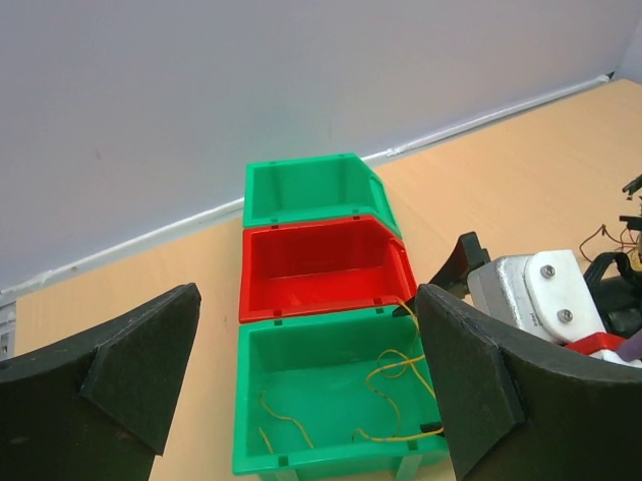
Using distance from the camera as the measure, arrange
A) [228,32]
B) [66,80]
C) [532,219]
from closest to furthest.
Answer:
[66,80] < [228,32] < [532,219]

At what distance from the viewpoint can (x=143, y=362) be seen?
0.345ft

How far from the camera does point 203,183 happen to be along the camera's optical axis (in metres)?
0.550

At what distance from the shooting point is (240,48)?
462mm

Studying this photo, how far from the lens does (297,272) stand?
46.4cm

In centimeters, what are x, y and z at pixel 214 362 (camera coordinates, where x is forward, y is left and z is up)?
(40.3, 10.9, -12.4)

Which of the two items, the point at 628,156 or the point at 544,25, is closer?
the point at 628,156

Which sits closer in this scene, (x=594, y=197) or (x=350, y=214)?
(x=350, y=214)

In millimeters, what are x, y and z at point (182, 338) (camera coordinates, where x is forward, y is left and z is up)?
(133, 47, -33)

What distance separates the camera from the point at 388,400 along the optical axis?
361 millimetres

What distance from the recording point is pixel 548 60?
71.7 centimetres

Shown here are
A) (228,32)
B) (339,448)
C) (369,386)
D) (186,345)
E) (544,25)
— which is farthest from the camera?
(544,25)

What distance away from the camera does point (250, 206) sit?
446mm

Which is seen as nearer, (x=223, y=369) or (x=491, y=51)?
(x=223, y=369)

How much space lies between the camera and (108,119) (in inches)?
17.48

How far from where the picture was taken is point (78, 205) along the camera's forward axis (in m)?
0.489

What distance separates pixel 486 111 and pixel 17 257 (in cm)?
76.3

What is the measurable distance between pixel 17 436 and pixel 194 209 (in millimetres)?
530

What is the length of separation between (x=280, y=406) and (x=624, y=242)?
45.6cm

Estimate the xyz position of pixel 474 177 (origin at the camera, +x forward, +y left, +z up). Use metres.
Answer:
(0.594, -0.229, 0.094)

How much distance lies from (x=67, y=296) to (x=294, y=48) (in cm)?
40.9

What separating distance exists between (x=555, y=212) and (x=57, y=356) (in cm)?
58.5

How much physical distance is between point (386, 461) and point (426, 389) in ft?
0.305
